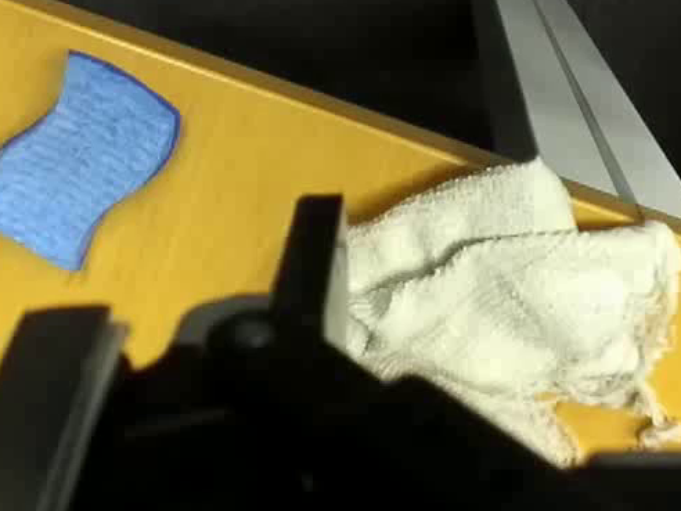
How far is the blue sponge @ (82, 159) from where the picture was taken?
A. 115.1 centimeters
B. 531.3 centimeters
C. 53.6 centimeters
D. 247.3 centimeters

C

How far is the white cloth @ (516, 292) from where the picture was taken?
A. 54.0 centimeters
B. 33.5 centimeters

A

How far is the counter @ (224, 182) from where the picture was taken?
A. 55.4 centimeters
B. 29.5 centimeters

A

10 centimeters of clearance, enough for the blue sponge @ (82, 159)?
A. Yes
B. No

A

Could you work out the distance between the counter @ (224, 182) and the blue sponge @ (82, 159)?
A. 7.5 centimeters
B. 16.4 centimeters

A

